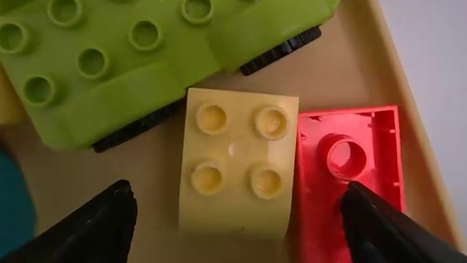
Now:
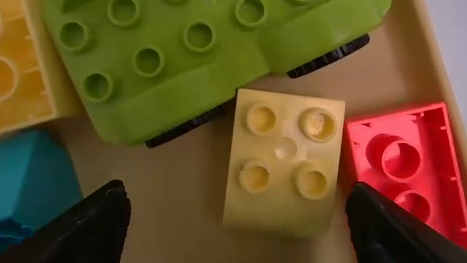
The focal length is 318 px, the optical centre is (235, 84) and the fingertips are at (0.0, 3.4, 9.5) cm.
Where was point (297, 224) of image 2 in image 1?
[255, 224]
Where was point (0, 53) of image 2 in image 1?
out of view
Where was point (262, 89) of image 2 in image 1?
[212, 88]
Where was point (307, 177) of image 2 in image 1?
[261, 176]
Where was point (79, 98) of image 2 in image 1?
[21, 104]
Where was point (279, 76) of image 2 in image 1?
[231, 74]
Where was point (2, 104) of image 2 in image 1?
out of view
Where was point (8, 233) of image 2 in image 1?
out of view
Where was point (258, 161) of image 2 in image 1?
[210, 162]
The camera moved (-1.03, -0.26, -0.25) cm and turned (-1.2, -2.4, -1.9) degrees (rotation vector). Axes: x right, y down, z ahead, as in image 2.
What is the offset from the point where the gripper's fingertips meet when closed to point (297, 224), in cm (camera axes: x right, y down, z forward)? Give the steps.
In image 1: (255, 224)
Lens distortion: small
Without the rotation = (255, 224) rotated by (1.2, 2.4, 1.9) degrees = (264, 217)
Shift in x = 264 - 297 = -33 px
Pixels from centre = 264 - 235 = 29 px
Depth = (focal length * move right - pixels from centre * move ahead) / shift = (318 * (-1.03) - 29 * (-0.25)) / (-33) = (-327.54 - (-7.25)) / (-33) = -320.29 / (-33) = 9.7 cm
Right of the camera = (x - centre x) * depth / focal length = (297 - 235) * 9.7 / 318 = 1.9 cm
Down from the camera = (y - centre y) * depth / focal length = (224 - 84) * 9.7 / 318 = 4.3 cm
From the fingertips = (right, down, depth) - fingertips = (1.9, 4.3, 9.7) - (0.0, 3.4, 9.5) = (1.9, 0.9, 0.2) cm
Would the fingertips close on that exact spot? yes
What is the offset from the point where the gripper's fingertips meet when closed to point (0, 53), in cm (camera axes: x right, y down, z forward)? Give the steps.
In image 1: out of view, so can't triangulate
Depth ~ 9.1 cm
Right of the camera ~ -6.9 cm
Down from the camera ~ -0.9 cm
From the fingertips = (right, down, depth) - fingertips = (-6.9, -0.9, 9.1) - (0.0, 3.4, 9.5) = (-6.9, -4.3, -0.4) cm
Would the fingertips close on that exact spot? no
